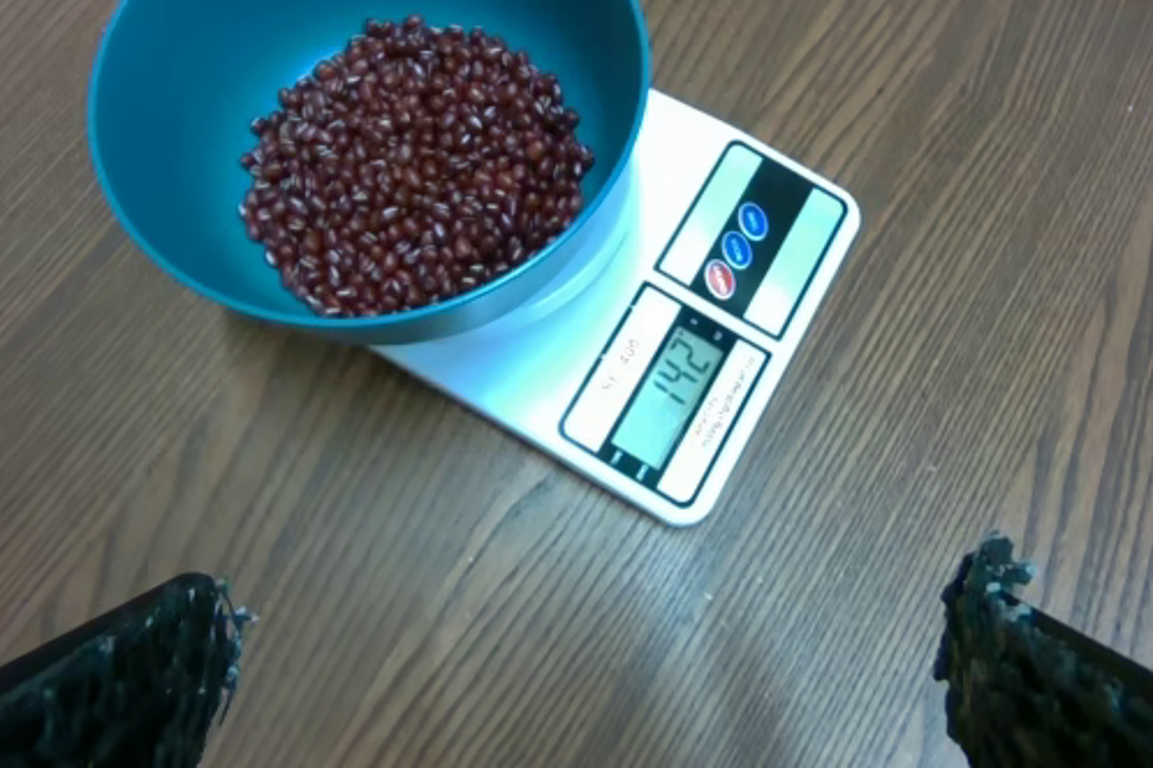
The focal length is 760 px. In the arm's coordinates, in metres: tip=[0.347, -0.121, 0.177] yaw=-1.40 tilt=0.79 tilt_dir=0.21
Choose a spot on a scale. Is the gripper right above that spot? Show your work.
Scale: at (767, 227)
Going straight down, the gripper lands at: (611, 618)
Offset right in the image ≈ 0.062 m
Offset up in the image ≈ 0.146 m
Image right, in the arm's axes = (cos(yaw), sin(yaw)) = (cos(-1.40), sin(-1.40)) = (0.170, -0.985)
Image up, in the arm's axes = (-sin(yaw), cos(yaw)) = (0.985, 0.170)
Move = offset right × image right + offset up × image up = 0.062 × (0.170, -0.985) + 0.146 × (0.985, 0.170) = (0.154, -0.036) m
Target = tip + move = (0.347, -0.121) + (0.154, -0.036) = (0.501, -0.157) m
Distance to move = √(0.154² + (-0.036)²) = 0.158 m
Lined up (within 0.02 m)? 0.158 ≥ 0.02, so no
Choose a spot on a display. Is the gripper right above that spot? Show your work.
Display: at (665, 375)
Going straight down, the gripper lands at: (611, 618)
Offset right in the image ≈ 0.021 m
Offset up in the image ≈ 0.085 m
Image right, in the arm's axes = (cos(yaw), sin(yaw)) = (cos(-1.40), sin(-1.40)) = (0.170, -0.985)
Image up, in the arm's axes = (-sin(yaw), cos(yaw)) = (0.985, 0.170)
Move = offset right × image right + offset up × image up = 0.021 × (0.170, -0.985) + 0.085 × (0.985, 0.170) = (0.087, -0.006) m
Target = tip + move = (0.347, -0.121) + (0.087, -0.006) = (0.434, -0.127) m
Distance to move = √(0.087² + (-0.006)²) = 0.087 m
Lined up (within 0.02 m)? 0.087 ≥ 0.02, so no
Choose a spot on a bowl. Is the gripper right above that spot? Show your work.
Bowl: at (165, 190)
Going straight down, the gripper lands at: (611, 618)
Offset right in the image ≈ -0.141 m
Offset up in the image ≈ 0.127 m
Image right, in the arm's axes = (cos(yaw), sin(yaw)) = (cos(-1.40), sin(-1.40)) = (0.170, -0.985)
Image up, in the arm's axes = (-sin(yaw), cos(yaw)) = (0.985, 0.170)
Move = offset right × image right + offset up × image up = -0.141 × (0.170, -0.985) + 0.127 × (0.985, 0.170) = (0.101, 0.160) m
Target = tip + move = (0.347, -0.121) + (0.101, 0.160) = (0.448, 0.039) m
Distance to move = √(0.101² + 0.160²) = 0.189 m
Lined up (within 0.02 m)? 0.189 ≥ 0.02, so no
